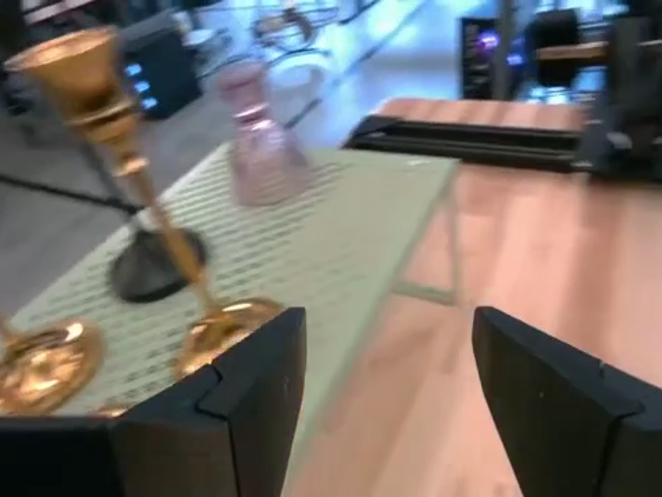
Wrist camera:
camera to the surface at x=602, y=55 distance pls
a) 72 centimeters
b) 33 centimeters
b)
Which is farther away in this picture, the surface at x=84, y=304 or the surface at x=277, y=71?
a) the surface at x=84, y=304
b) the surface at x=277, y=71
b)
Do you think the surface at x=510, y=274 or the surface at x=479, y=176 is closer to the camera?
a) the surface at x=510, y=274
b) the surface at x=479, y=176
a)
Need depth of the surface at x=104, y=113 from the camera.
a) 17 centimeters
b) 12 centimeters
a)
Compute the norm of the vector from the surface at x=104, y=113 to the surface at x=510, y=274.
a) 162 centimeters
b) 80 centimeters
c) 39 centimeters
c)
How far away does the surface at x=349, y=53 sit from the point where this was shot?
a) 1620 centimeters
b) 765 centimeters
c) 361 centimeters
c)
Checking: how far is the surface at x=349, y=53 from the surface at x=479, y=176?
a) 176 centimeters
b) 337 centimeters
b)
